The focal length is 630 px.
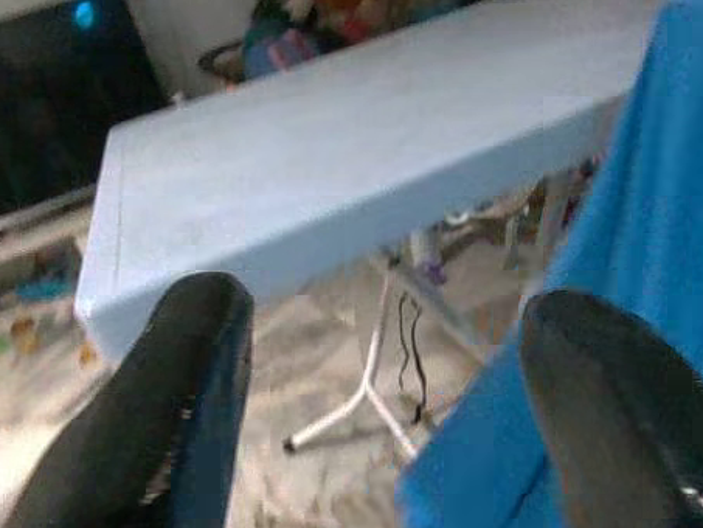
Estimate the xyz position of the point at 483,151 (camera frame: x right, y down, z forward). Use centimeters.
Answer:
(9.6, -8.2, 45.8)

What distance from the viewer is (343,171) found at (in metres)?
0.508

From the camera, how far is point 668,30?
0.337m

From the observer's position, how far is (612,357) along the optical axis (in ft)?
0.252

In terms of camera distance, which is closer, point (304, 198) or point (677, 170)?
point (677, 170)

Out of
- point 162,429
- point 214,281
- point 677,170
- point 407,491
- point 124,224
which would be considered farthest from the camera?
point 124,224

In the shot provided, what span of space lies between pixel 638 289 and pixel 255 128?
516mm

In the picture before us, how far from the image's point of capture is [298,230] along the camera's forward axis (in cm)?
43.3

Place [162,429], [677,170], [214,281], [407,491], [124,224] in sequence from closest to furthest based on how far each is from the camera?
[162,429] < [214,281] < [677,170] < [407,491] < [124,224]

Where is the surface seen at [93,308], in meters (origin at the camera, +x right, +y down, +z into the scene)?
(-0.170, 0.029, 0.412)

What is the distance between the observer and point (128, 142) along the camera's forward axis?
91.6cm

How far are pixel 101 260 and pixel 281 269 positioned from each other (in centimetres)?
15.4

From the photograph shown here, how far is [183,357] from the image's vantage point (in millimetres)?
74

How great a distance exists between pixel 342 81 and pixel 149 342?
82.2 centimetres

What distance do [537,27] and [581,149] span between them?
1.295ft

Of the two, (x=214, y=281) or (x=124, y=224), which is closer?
(x=214, y=281)

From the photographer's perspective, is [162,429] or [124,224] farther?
[124,224]

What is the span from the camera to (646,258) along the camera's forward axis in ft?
1.177

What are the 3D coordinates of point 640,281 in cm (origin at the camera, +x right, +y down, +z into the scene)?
(16.9, 1.0, 36.7)

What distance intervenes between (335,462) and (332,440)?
6.5 centimetres

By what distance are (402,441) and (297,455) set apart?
32.3 centimetres

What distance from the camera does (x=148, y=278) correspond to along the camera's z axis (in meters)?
0.424

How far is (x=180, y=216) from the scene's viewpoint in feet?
1.735
